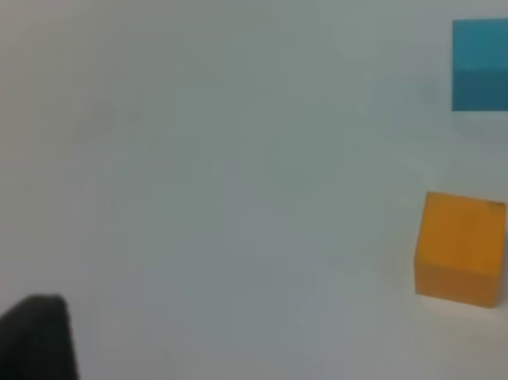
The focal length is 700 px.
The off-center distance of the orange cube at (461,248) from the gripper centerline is 3 inches right.
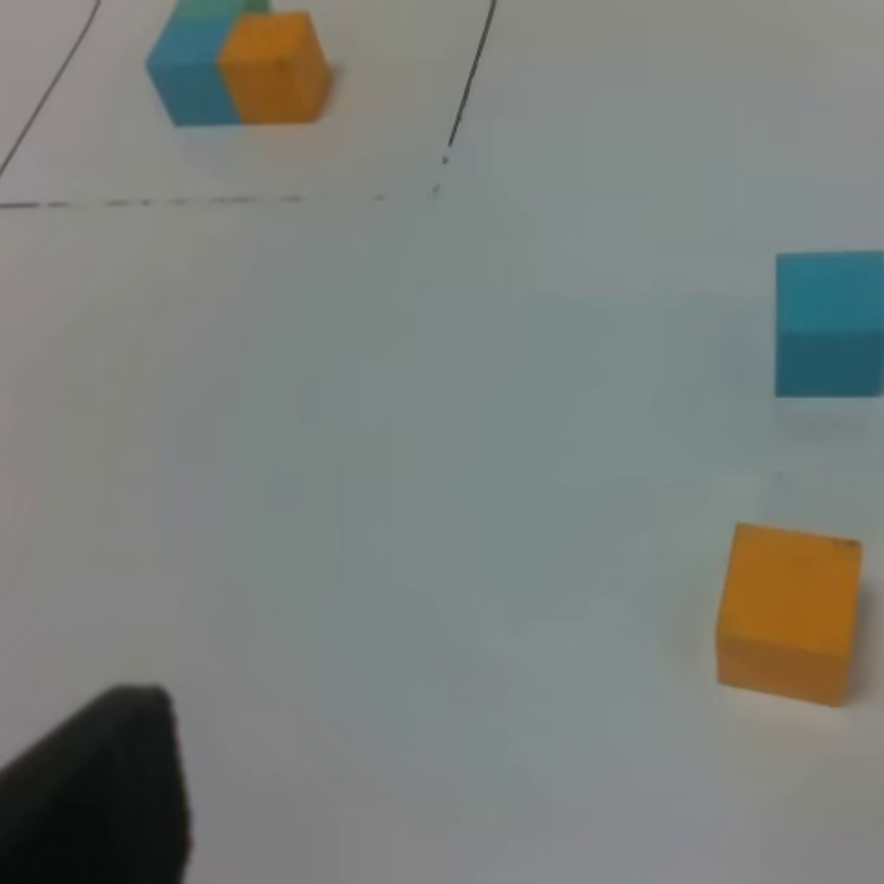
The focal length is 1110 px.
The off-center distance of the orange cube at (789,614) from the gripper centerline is 3 inches right.
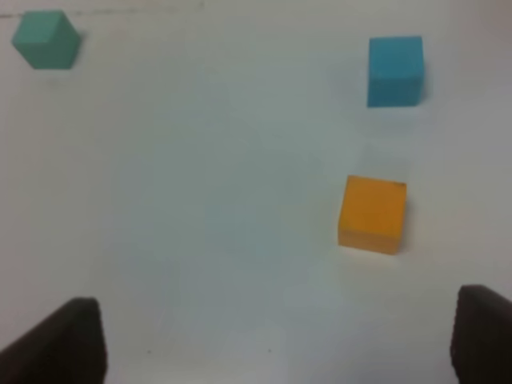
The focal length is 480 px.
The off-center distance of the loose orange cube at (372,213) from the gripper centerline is 3 inches right.
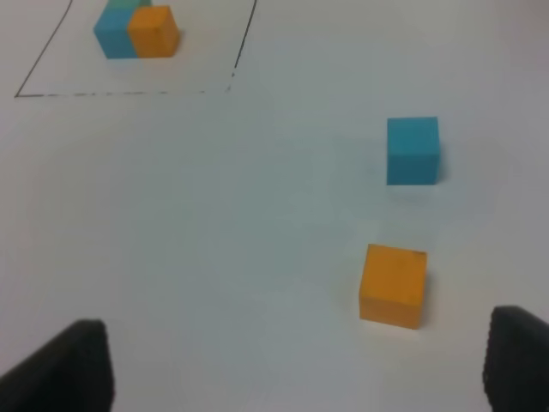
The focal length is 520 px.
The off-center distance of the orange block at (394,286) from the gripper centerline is 3 inches right.
